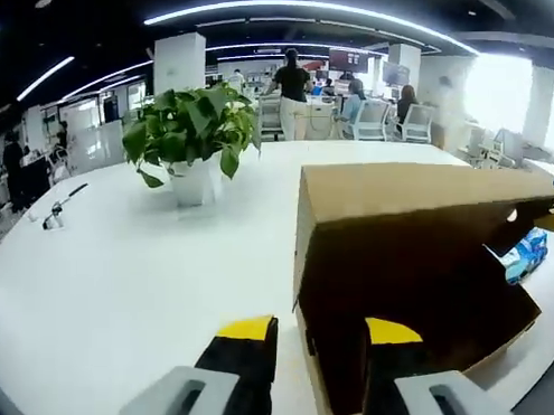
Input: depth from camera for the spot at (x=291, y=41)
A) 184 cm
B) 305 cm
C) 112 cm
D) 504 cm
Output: D)
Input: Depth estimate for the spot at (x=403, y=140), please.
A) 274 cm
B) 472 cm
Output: A)
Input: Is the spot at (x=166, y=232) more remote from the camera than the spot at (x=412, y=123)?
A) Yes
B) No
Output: B)
